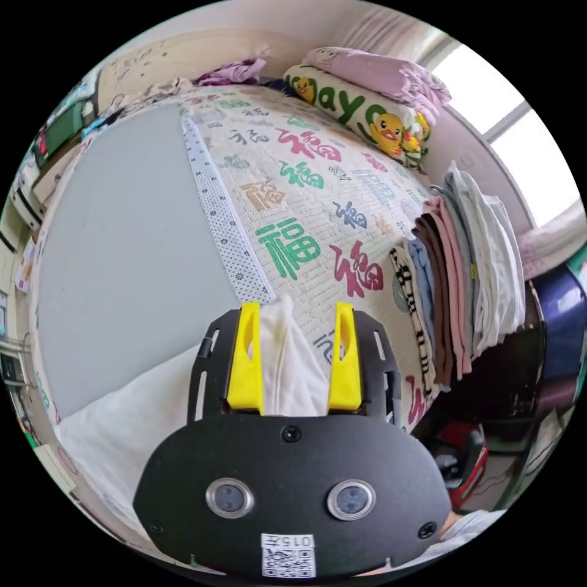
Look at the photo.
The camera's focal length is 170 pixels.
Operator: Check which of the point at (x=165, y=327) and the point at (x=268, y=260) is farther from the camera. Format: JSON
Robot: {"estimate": "point at (x=268, y=260)"}
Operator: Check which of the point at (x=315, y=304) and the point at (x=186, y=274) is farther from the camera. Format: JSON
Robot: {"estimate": "point at (x=315, y=304)"}
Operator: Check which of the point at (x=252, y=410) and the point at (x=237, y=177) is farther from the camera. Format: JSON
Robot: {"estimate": "point at (x=237, y=177)"}
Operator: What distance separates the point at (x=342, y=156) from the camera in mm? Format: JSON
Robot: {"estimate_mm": 430}
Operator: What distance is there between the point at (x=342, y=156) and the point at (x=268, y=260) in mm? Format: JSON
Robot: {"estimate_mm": 481}
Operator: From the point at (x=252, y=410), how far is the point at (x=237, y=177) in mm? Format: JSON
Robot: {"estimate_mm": 375}
